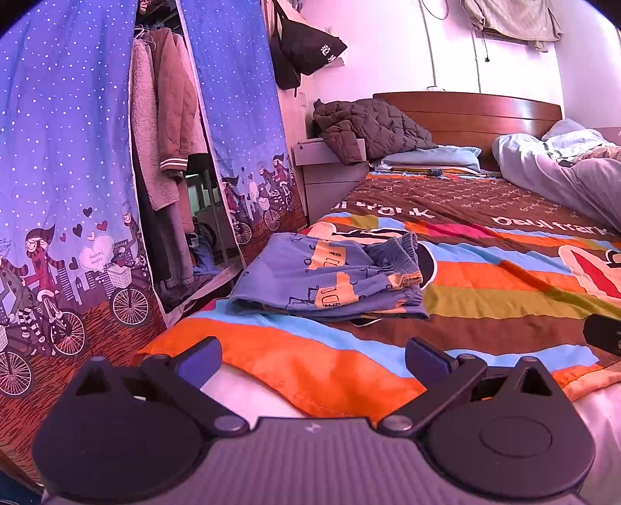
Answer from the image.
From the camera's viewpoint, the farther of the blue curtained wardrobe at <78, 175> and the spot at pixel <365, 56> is the spot at pixel <365, 56>.
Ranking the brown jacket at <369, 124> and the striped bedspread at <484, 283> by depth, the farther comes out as the brown jacket.
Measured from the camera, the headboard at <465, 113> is 1.560 m away.
